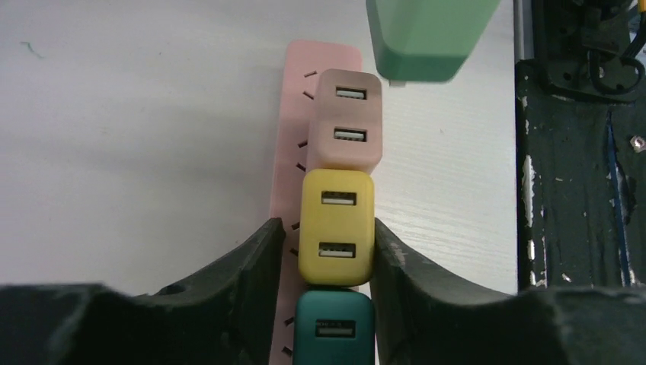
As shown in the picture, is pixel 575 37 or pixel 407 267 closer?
pixel 407 267

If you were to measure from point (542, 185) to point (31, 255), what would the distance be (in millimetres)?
291

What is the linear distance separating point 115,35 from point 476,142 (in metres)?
0.239

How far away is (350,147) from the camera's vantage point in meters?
0.119

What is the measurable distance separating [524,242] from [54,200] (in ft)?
0.869

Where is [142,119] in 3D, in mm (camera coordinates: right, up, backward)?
(-108, 37, -190)

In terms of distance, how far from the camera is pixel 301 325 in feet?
0.332

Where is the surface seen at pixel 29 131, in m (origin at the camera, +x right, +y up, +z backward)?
(-0.166, 0.029, -0.181)

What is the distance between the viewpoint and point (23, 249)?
0.536 ft

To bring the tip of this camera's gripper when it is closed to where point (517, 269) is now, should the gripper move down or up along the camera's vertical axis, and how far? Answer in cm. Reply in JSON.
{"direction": "down", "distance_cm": 3.2}

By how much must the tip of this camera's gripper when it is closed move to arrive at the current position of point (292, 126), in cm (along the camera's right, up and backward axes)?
(-1.6, 4.8, -2.1)

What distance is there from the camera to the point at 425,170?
203 mm

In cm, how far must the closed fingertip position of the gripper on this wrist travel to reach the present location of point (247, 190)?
5.9

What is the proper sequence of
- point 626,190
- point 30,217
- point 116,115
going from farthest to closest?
point 626,190
point 116,115
point 30,217

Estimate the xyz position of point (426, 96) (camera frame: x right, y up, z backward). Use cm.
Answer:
(6.6, 5.8, -21.9)

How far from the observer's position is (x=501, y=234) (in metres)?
0.197

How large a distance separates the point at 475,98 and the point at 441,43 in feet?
0.500

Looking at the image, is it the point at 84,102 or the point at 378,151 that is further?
the point at 84,102

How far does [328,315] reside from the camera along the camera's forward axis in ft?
0.335

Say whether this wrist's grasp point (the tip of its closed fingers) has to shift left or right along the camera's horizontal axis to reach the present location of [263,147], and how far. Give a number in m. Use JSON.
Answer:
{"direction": "left", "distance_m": 0.036}

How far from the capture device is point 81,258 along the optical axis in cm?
16.5

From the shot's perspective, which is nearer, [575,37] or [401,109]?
[401,109]

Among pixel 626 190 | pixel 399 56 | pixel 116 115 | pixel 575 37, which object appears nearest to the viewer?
pixel 399 56

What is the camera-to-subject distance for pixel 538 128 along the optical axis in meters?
0.221

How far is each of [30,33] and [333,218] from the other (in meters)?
0.226

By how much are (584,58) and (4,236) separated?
0.372 meters

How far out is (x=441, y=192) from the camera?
0.655ft
